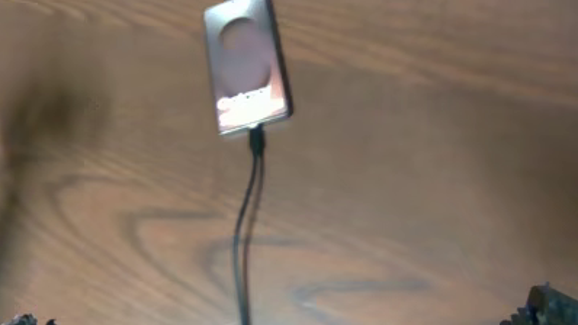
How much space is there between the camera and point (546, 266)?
372 mm

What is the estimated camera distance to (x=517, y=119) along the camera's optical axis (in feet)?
1.37

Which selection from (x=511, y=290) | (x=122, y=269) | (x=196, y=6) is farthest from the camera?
(x=196, y=6)

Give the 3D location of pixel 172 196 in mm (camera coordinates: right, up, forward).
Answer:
(-119, -35, 474)

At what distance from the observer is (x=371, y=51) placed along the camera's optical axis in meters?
0.47

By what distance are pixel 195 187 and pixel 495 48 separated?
31.5 cm

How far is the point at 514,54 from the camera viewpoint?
1.438ft

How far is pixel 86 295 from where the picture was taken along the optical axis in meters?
0.46

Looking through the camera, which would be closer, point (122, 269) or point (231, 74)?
point (122, 269)

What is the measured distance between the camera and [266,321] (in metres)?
0.41

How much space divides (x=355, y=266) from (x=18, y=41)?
529mm

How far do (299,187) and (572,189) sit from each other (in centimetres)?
22.5

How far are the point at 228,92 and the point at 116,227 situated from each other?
0.18 metres

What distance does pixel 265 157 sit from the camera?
463 mm

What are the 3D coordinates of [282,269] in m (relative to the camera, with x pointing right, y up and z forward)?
(-0.006, -0.096, 0.422)

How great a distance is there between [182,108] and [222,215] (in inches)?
5.27

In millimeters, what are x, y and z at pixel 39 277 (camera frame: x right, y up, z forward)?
(-262, -122, 480)

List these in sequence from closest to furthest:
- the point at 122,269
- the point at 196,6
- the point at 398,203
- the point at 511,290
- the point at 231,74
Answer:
the point at 511,290 → the point at 398,203 → the point at 122,269 → the point at 231,74 → the point at 196,6

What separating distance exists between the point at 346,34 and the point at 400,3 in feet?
0.20

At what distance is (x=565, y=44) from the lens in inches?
16.93

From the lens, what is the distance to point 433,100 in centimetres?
44.2

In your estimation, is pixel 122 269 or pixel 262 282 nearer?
pixel 262 282

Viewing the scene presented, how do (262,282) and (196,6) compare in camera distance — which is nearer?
(262,282)
